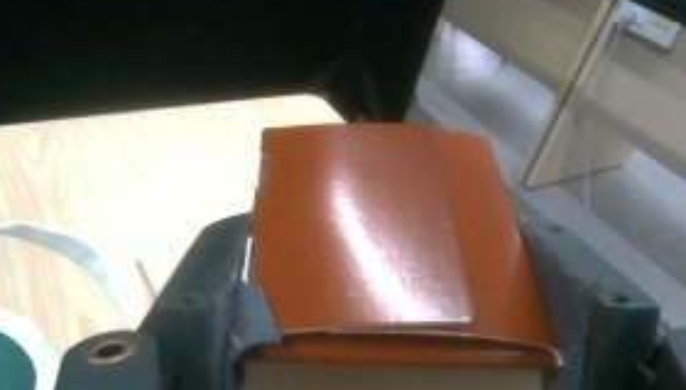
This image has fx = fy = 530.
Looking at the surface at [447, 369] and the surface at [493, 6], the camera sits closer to the surface at [447, 369].
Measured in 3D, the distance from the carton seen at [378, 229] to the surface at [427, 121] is 2.091 m.
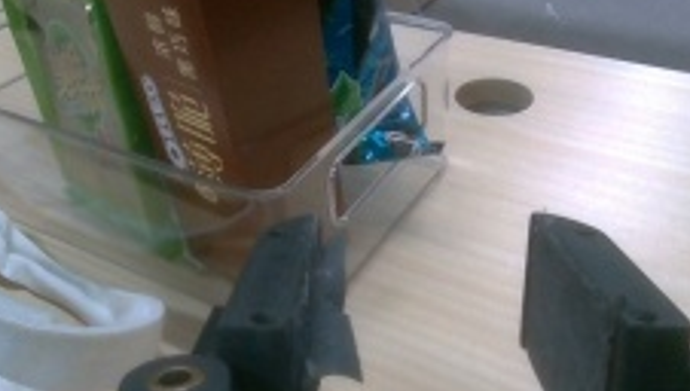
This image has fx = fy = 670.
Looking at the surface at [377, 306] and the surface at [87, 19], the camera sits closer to the surface at [87, 19].
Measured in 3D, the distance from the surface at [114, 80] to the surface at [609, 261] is 0.218 m.
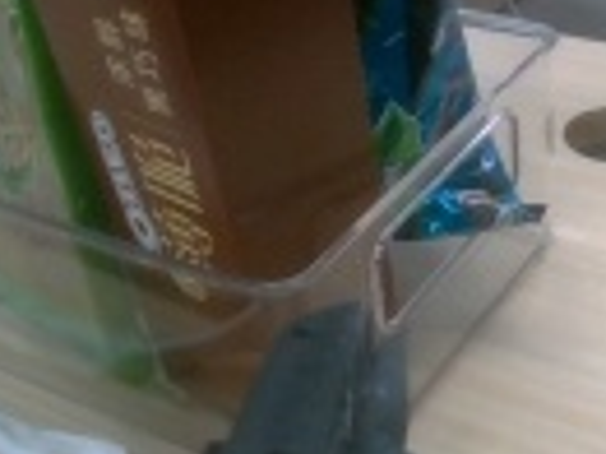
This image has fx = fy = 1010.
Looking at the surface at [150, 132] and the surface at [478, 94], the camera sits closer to the surface at [150, 132].
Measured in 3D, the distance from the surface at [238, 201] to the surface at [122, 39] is 0.043 m.
